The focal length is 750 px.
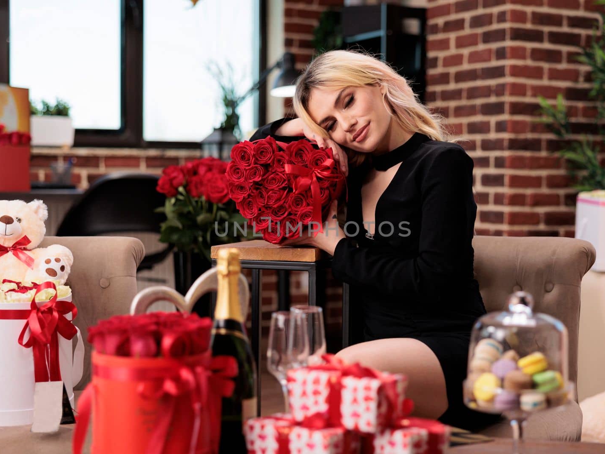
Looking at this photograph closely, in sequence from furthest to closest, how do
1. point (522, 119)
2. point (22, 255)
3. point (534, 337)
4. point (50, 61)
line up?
point (50, 61)
point (522, 119)
point (22, 255)
point (534, 337)

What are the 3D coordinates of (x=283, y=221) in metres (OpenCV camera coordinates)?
(-0.04, -0.01, 1.53)

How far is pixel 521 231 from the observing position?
320 centimetres

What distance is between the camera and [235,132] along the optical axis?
12.0 feet

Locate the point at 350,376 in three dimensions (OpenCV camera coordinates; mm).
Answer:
(51, 159, 792)

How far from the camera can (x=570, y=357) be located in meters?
1.57

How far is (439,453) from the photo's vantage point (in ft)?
2.61

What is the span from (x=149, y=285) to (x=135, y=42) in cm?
128

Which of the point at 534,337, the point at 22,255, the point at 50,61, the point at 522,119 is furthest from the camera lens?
the point at 50,61

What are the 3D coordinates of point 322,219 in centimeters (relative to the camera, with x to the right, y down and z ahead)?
(4, -1, 154)

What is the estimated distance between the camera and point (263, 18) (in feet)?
14.0

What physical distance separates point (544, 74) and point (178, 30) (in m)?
1.95

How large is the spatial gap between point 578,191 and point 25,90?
2409 millimetres

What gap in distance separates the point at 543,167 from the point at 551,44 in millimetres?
528

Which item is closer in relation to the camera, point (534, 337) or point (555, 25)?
point (534, 337)

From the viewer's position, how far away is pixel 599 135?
10.8ft

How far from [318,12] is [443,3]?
1.03 metres

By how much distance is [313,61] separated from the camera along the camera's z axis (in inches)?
64.4

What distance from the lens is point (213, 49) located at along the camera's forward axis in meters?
4.13

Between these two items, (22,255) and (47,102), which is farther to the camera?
(47,102)

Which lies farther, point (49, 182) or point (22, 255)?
point (49, 182)

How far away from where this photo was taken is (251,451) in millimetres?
823

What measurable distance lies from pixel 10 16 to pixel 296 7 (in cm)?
151
